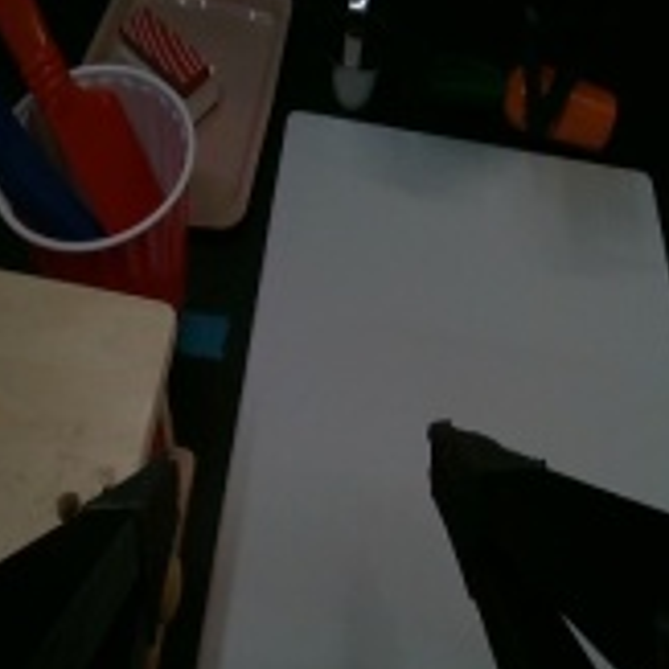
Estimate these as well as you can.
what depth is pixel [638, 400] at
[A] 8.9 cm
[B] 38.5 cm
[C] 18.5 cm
B
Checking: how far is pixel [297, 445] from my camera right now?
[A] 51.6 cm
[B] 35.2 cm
B
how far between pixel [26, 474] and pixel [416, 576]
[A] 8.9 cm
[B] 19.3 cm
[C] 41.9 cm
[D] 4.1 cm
B
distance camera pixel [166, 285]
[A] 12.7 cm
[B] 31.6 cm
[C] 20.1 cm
B
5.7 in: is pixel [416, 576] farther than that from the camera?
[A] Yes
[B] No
A
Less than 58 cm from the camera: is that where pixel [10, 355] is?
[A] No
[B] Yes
B
